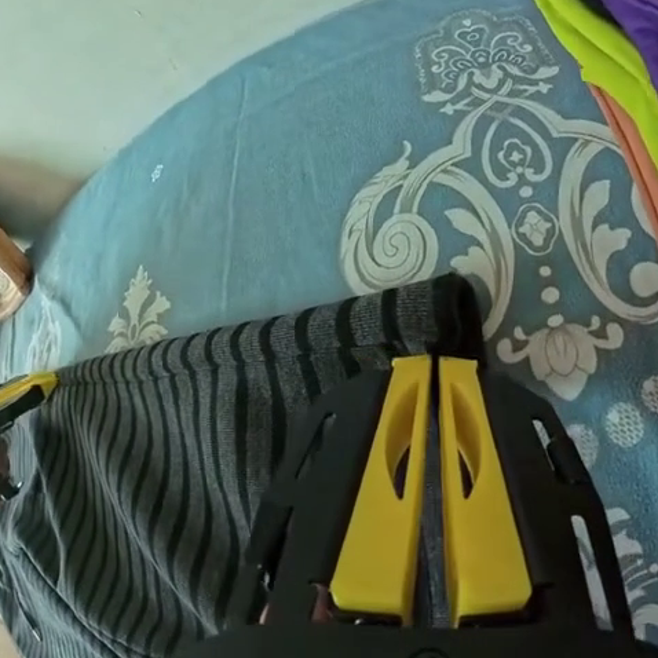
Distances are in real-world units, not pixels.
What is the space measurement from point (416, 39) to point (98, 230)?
48.9 cm

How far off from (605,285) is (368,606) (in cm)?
17.9

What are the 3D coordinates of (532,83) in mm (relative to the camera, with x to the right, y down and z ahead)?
(125, -173, 210)

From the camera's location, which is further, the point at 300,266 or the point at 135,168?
the point at 135,168

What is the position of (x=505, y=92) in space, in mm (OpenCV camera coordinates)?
(109, -165, 219)

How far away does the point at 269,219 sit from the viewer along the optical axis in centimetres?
30.4

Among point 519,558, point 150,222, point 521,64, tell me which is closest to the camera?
point 519,558

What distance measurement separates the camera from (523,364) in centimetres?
17.0

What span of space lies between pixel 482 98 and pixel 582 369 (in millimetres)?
196

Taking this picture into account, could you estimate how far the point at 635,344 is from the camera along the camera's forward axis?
140 mm

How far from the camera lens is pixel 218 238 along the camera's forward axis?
0.336m

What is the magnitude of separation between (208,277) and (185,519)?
19.2 centimetres

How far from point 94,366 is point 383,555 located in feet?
1.386

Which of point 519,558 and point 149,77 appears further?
point 149,77

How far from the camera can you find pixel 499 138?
213 mm

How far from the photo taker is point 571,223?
0.174 meters

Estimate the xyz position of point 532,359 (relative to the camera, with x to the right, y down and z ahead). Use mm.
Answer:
(97, 14, 168)

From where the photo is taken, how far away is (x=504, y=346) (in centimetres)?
17.8

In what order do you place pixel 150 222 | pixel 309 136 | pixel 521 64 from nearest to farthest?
pixel 521 64, pixel 309 136, pixel 150 222

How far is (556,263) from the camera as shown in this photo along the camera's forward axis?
0.173 meters

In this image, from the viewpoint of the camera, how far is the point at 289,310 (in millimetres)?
265

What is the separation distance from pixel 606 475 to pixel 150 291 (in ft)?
1.336
